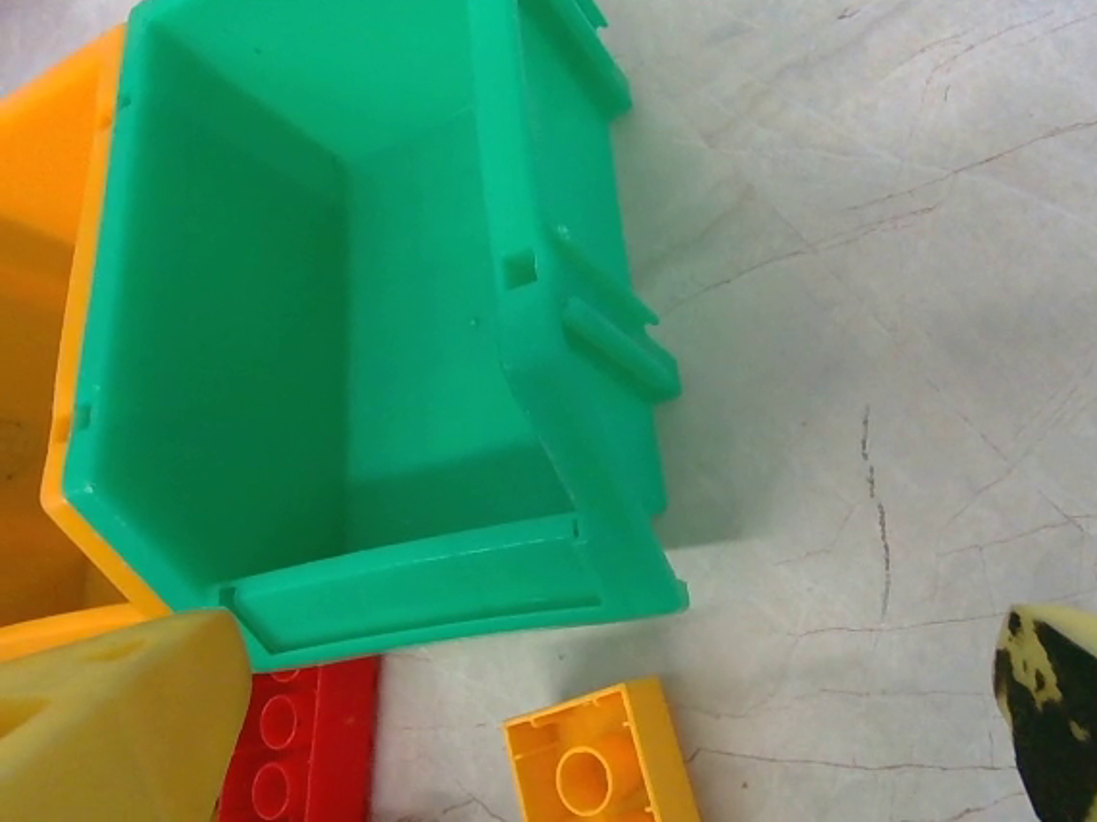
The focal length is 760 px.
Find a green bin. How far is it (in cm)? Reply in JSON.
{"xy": [366, 285], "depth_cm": 25.0}
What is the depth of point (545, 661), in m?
0.191
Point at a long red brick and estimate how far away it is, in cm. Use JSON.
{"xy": [299, 736], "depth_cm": 19.1}
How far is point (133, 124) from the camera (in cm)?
19.6
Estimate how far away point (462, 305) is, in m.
0.230
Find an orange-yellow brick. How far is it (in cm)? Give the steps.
Pixel: (587, 765)
Edge pixels: (514, 784), (678, 748)
Size in the image = √((678 − 514)² + (784 − 748)²) = 168 px
Physical size ≈ 3.6 cm
Distance from the camera = focal length × physical size ÷ size in the image = 760 × 3.6 ÷ 168 = 16.3 cm
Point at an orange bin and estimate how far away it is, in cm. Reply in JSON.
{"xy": [29, 285], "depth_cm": 28.0}
